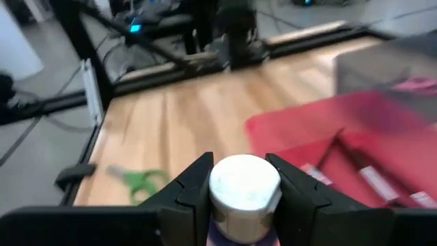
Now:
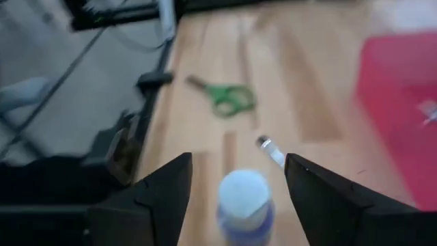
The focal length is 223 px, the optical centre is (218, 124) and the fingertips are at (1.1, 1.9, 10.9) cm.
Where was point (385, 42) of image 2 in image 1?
[265, 118]
